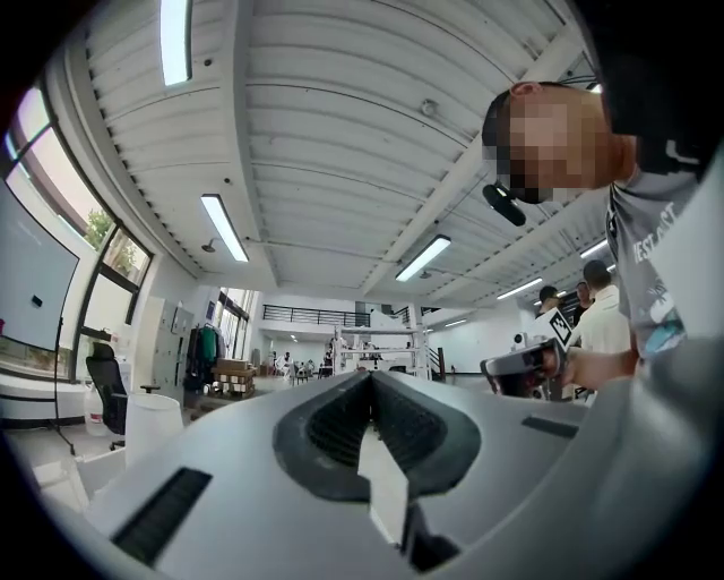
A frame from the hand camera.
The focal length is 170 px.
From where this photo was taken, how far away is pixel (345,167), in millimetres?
Around 1412 mm.
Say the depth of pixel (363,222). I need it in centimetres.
Around 212.9 cm.
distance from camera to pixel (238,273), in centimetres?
Around 316.9 cm.
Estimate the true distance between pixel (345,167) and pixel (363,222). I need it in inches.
Around 31.2 in.
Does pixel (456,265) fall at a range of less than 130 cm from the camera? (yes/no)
No.
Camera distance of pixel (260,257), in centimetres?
Around 270.3 cm.
